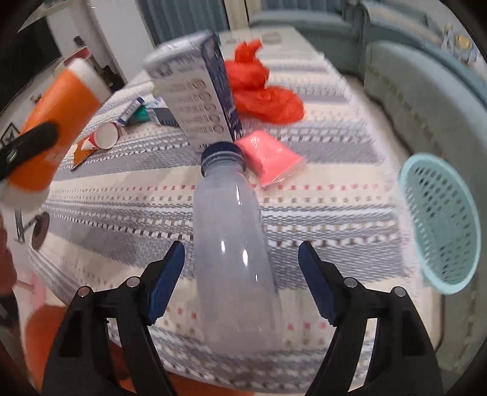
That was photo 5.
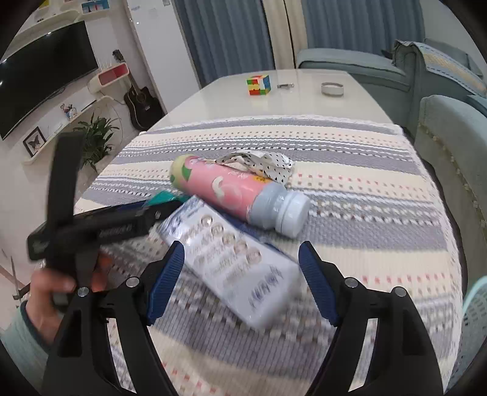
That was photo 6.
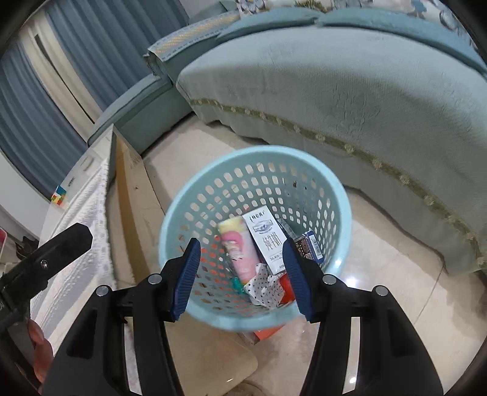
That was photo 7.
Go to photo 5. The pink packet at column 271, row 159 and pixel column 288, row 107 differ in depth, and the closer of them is the pink packet at column 271, row 159.
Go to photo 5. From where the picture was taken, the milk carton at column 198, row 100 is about 0.147 m away.
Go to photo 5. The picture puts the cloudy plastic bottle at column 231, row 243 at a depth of 0.105 m.
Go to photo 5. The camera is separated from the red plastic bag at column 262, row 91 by 0.209 m.
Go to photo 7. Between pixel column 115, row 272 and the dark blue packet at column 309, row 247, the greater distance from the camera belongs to the dark blue packet at column 309, row 247.
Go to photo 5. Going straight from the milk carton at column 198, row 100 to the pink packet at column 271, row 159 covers 0.087 m.
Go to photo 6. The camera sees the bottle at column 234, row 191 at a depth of 0.176 m.
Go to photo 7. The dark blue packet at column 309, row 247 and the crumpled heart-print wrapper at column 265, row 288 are 0.102 m apart.
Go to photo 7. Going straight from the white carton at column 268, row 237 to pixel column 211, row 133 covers 0.879 m.
